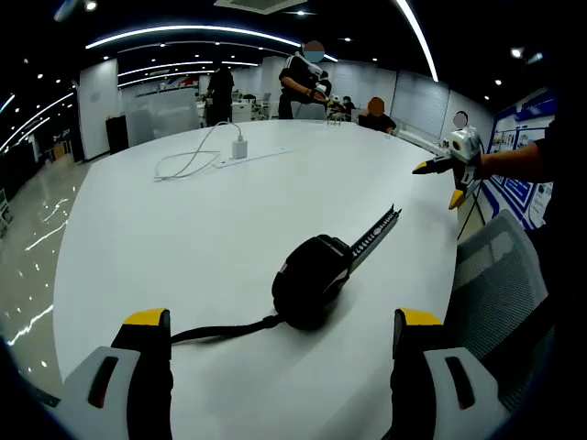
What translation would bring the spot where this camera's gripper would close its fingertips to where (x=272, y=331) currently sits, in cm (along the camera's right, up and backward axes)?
(-2.1, -5.3, -6.2)

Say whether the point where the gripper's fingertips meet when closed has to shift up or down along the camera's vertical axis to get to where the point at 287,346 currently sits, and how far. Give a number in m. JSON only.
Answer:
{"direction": "down", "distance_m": 0.065}

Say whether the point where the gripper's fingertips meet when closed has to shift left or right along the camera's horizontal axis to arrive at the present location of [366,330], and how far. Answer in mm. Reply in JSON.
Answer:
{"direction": "right", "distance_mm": 84}

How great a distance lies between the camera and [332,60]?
4852mm

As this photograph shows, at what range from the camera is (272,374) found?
0.460ft

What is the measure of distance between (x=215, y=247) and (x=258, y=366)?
175mm

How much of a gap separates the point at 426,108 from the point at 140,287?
6224 mm

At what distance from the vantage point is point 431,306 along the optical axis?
207 mm

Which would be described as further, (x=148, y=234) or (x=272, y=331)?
(x=148, y=234)

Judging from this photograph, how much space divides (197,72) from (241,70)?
1.537 m

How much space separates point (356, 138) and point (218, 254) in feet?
3.550

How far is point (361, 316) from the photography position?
0.199 metres

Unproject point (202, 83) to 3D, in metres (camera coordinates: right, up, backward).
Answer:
(-2.902, 4.653, -4.744)

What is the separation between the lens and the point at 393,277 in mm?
252

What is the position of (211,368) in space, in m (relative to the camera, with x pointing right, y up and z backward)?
(-0.074, -0.138, -0.135)

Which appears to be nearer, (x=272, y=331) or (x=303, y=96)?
(x=272, y=331)

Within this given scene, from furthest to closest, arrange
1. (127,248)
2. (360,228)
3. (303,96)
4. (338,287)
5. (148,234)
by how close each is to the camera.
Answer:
(303,96), (360,228), (148,234), (127,248), (338,287)

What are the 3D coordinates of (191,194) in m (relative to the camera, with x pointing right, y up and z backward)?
(-0.207, 0.061, -0.370)

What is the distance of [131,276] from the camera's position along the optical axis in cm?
19.5

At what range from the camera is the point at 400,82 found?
3.858 meters

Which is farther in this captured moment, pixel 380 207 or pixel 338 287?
pixel 380 207

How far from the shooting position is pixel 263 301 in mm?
207

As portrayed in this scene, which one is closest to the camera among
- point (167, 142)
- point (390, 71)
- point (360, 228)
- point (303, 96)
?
point (360, 228)

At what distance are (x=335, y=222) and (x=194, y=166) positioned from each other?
41.4 cm

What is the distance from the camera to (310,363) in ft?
0.499

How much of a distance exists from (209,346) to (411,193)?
60.5 centimetres

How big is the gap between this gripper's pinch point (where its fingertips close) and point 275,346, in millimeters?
82
